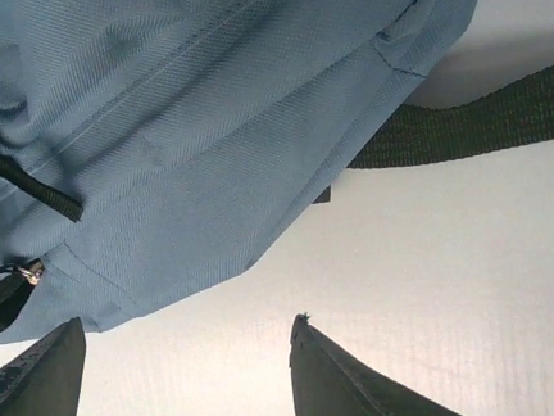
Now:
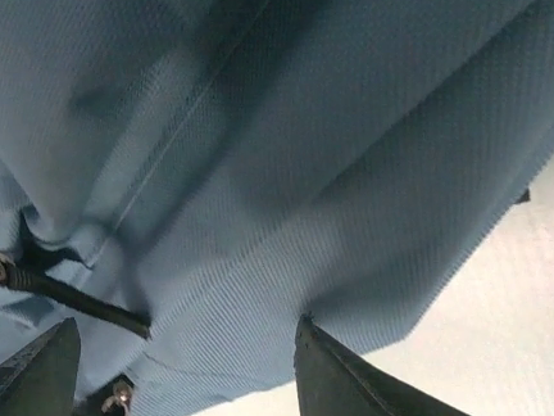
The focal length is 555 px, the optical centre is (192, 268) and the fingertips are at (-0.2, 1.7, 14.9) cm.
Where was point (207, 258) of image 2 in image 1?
[146, 166]
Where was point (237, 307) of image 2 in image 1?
[147, 215]
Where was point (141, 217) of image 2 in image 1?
[96, 137]
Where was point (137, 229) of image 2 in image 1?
[89, 145]
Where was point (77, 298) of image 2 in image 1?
[28, 183]
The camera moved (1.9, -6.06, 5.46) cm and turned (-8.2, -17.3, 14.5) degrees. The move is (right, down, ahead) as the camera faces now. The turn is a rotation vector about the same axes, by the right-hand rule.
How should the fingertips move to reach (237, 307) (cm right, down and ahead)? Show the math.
Same point in image 1: (147, 215)
Lens distortion: small
Without the rotation = (147, 215) rotated by (8.2, 17.3, -14.5) degrees = (293, 124)
Parallax in y = 124 - 307 = -183 px
Pixels from centre = 124 - 268 = -144 px
Depth = (focal length × move down - pixels from centre × move ahead) / parallax = (555 × (-6.06) - (-144) × 5.46) / (-183) = (-3363.3 - (-786.24)) / (-183) = -2577.06 / (-183) = 14.1 cm
Right of the camera = (x - centre x) × depth / focal length = (237 - 192) × 14.1 / 555 = 1.1 cm
Down from the camera = (y - centre y) × depth / focal length = (307 - 268) × 14.1 / 555 = 1.0 cm
Offset = (right, down, depth) - fingertips = (1.1, 1.0, 14.1) - (-0.2, 1.7, 14.9) = (1.3, -0.7, -0.8) cm
Between the fingers? maybe
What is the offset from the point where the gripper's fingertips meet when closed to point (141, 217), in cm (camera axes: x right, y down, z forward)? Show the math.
Same point in image 1: (96, 137)
Lens distortion: small
Without the rotation = (96, 137) rotated by (8.2, 17.3, -14.5) degrees = (222, 61)
Parallax in y = 61 - 217 = -156 px
Pixels from centre = 61 - 268 = -207 px
Depth = (focal length × move down - pixels from centre × move ahead) / parallax = (555 × (-6.06) - (-207) × 5.46) / (-156) = (-3363.3 - (-1130.22)) / (-156) = -2233.08 / (-156) = 14.3 cm
Right of the camera = (x - centre x) × depth / focal length = (141 - 192) × 14.3 / 555 = -1.3 cm
Down from the camera = (y - centre y) × depth / focal length = (217 - 268) × 14.3 / 555 = -1.3 cm
Offset = (right, down, depth) - fingertips = (-1.3, -1.3, 14.3) - (-0.2, 1.7, 14.9) = (-1.1, -3.0, -0.6) cm
Between the fingers? no
